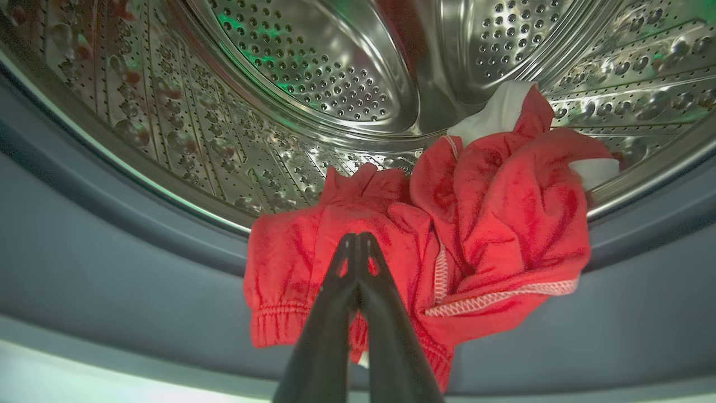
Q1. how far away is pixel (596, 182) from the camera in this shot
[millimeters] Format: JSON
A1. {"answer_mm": 153}

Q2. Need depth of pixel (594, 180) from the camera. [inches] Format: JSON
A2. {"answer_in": 6.0}

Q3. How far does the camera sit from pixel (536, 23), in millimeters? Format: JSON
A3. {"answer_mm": 306}

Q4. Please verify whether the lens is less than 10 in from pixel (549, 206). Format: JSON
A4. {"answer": true}

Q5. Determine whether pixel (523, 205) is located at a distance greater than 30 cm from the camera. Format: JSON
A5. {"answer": false}

